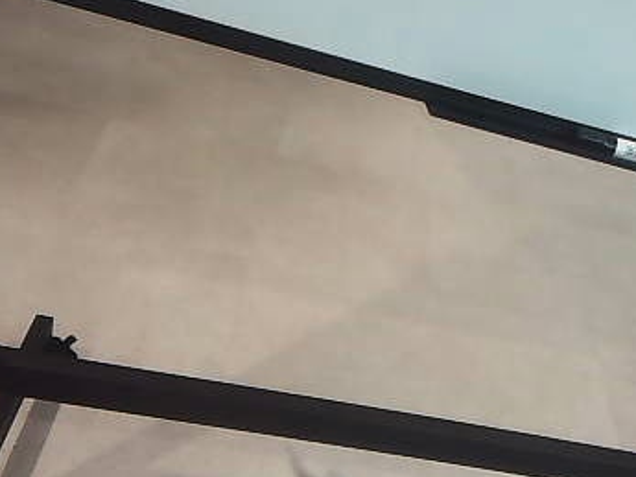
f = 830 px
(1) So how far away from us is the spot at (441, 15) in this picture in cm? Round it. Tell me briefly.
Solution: Roughly 54cm.
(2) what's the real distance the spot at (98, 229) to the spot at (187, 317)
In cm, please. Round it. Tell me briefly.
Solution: roughly 23cm
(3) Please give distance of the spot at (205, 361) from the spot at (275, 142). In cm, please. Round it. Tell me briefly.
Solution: Around 59cm, point to point.
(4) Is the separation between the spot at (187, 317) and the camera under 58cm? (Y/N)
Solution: N
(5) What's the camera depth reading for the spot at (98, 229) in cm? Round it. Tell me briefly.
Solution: Looks like 142cm.
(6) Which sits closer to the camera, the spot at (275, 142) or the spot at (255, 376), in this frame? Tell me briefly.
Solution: the spot at (255, 376)
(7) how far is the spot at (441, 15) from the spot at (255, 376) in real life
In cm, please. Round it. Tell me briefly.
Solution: Approximately 81cm.
